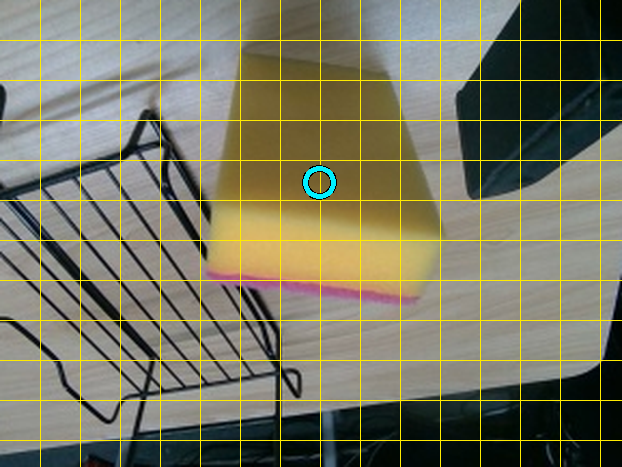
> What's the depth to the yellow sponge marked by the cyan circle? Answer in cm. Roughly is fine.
about 14 cm
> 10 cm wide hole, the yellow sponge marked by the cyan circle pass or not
yes
